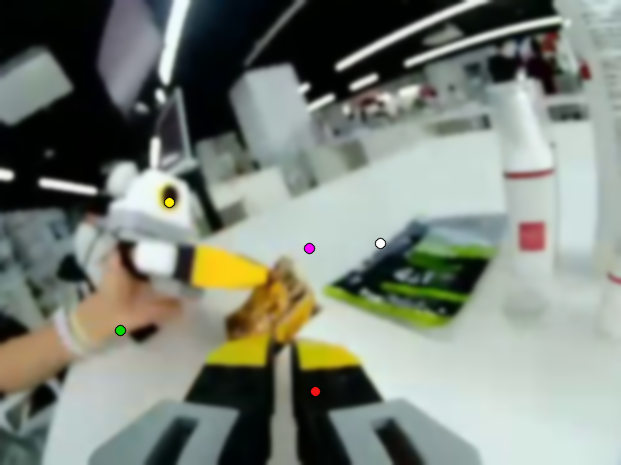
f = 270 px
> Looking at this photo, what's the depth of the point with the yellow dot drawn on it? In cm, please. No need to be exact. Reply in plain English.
The point with the yellow dot drawn on it lies at roughly 23 centimeters from the camera.
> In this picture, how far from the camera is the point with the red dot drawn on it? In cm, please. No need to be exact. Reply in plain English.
From the look of it, the point with the red dot drawn on it is 7 centimeters from the camera.
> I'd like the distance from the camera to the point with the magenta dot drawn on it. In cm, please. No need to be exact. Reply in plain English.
From the lens, the point with the magenta dot drawn on it is about 34 centimeters away.
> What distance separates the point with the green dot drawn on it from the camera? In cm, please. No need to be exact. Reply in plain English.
From the viewpoint of this photo, the point with the green dot drawn on it is 20 centimeters away.
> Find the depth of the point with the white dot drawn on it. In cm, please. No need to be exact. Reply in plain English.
In this image, the depth of the point with the white dot drawn on it is roughly 28 centimeters.
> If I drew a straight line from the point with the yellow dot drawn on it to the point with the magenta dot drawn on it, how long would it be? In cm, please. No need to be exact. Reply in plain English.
As the crow flies, the point with the yellow dot drawn on it to the point with the magenta dot drawn on it is 18 centimeters.
